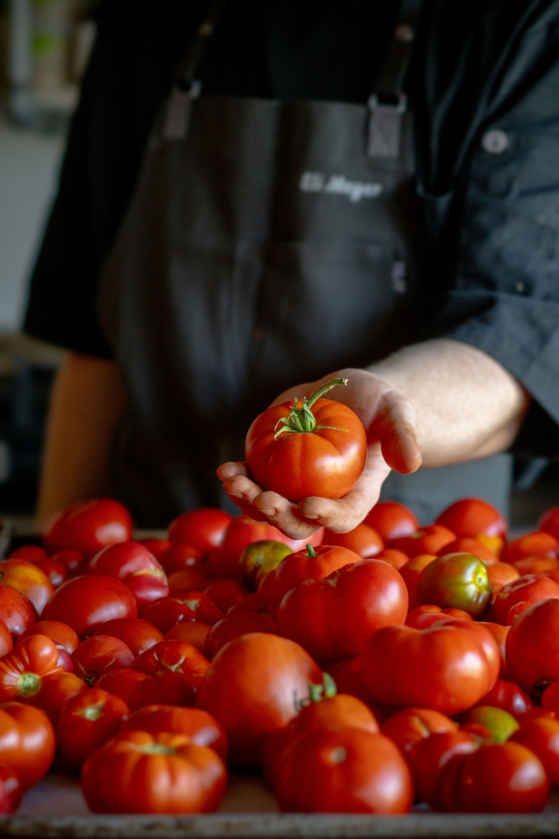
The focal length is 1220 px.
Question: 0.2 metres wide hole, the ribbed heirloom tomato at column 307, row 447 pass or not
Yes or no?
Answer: Yes

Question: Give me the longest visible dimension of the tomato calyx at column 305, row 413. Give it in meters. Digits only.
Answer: 0.066

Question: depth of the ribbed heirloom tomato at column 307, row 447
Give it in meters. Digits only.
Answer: 0.833

